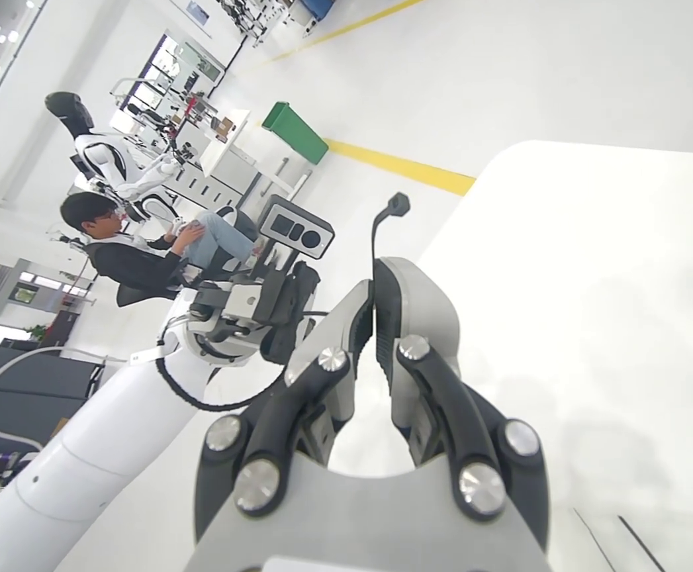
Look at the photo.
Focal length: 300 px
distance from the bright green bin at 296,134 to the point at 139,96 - 494.3 cm.
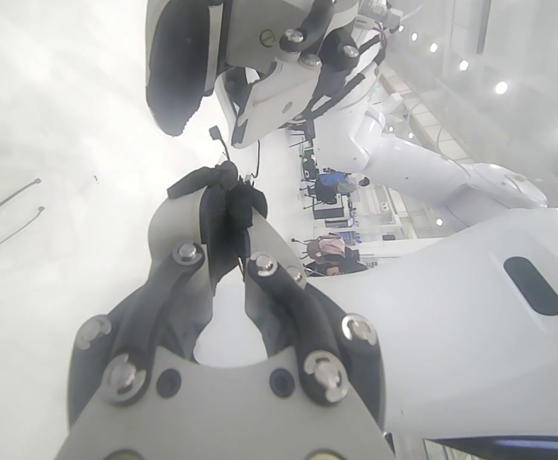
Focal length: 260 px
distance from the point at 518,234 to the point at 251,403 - 44.7 cm.
